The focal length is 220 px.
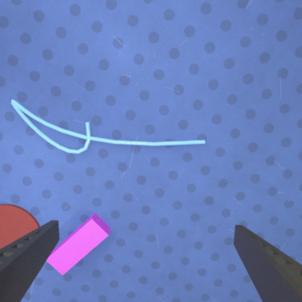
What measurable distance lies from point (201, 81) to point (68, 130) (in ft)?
0.593

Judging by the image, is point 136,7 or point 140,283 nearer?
point 136,7

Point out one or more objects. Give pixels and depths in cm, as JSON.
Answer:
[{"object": "coaster", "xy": [15, 223], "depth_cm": 29.9}, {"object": "block", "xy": [79, 244], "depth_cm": 29.0}]

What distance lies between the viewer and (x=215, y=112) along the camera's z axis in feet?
0.911

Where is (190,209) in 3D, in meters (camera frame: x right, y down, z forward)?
(0.054, 0.082, 0.301)

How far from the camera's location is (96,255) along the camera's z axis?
313mm

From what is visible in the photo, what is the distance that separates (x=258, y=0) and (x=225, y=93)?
11.0 cm

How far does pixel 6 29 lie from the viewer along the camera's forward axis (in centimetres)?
25.9

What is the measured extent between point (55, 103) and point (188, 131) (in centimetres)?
17.3

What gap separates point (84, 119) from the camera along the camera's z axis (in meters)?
0.279

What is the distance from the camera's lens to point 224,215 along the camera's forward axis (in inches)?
11.93

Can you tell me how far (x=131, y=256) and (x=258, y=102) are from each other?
0.273 meters

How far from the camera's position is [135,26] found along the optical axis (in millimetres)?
259

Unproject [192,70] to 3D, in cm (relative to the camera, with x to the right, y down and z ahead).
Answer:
(5.2, -9.9, 26.9)

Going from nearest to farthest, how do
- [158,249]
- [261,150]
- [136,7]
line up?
[136,7], [261,150], [158,249]

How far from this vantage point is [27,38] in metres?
0.261

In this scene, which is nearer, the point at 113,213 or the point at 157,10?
the point at 157,10

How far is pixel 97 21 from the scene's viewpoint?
0.848 feet
